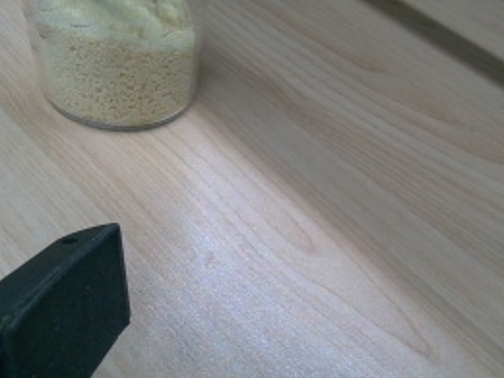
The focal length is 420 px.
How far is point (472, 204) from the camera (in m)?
0.181
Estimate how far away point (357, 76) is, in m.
0.226
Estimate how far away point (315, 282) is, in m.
0.134
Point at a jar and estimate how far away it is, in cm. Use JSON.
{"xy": [115, 28], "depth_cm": 12.8}
